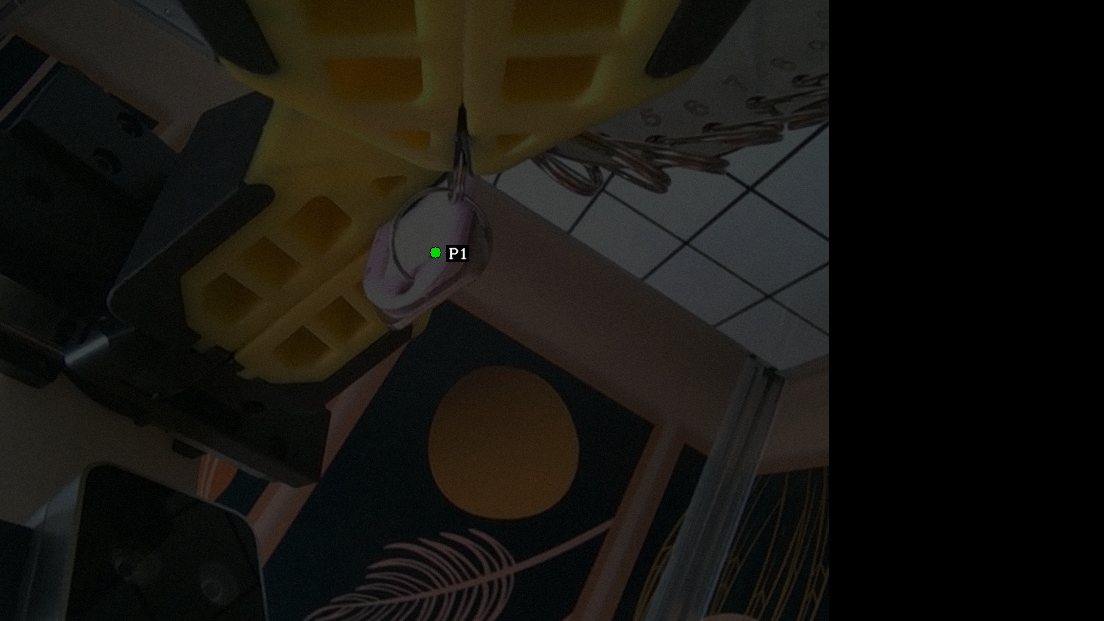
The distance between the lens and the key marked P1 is 101 mm.
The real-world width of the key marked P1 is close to 26 mm.
